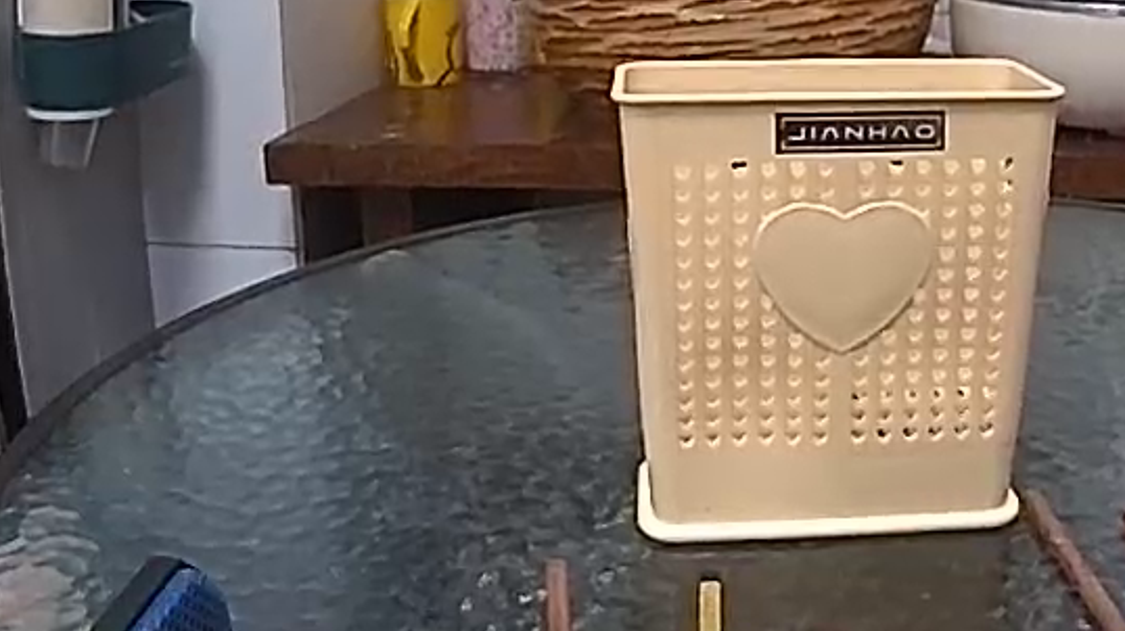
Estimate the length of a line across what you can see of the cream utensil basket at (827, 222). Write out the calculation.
Real size ≈ 13.2 cm
Opposite edges: (635, 301), (1034, 296)
Size in the image = √((1034 - 635)² + (301 - 296)²) = 399 px
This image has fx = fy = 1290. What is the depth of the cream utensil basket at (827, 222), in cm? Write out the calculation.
Depth = focal length · real size / size in the image = 1290 · 13.2 / 399 = 42.7 cm
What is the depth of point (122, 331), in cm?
113.2
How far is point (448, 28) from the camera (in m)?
1.35
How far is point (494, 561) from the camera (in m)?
0.42
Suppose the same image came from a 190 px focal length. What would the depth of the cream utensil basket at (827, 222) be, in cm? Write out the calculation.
Depth = focal length · real size / size in the image = 190 · 13.2 / 399 = 6.3 cm
